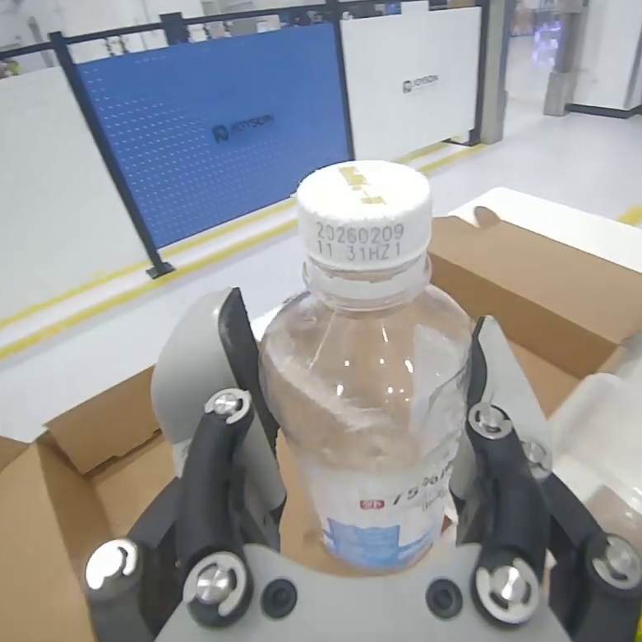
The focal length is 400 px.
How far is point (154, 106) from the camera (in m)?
1.89
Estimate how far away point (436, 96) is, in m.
3.04
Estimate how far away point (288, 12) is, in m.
2.15
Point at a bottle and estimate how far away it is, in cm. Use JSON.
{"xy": [362, 405], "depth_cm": 10.1}
